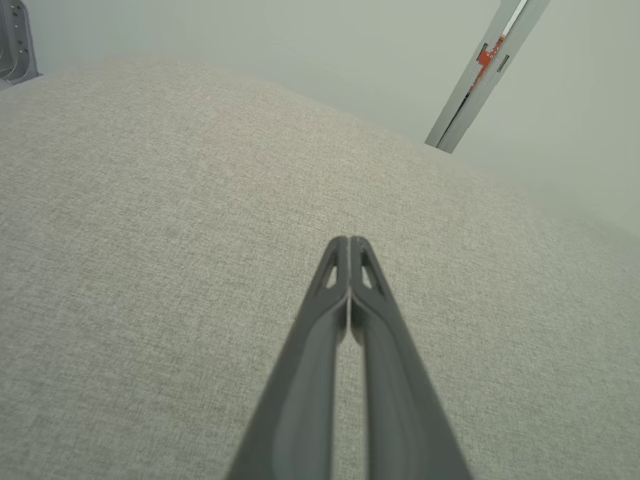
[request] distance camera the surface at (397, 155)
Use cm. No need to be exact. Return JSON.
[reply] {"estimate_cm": 38}
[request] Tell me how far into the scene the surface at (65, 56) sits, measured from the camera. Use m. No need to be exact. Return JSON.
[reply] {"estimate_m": 0.78}
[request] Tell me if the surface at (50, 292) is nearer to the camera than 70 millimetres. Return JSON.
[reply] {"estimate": false}
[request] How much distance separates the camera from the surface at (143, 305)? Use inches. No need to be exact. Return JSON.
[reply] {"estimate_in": 7}
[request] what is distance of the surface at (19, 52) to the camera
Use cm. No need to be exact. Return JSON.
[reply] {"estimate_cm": 77}
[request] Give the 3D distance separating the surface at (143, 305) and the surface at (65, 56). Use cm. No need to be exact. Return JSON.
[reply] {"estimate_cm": 93}
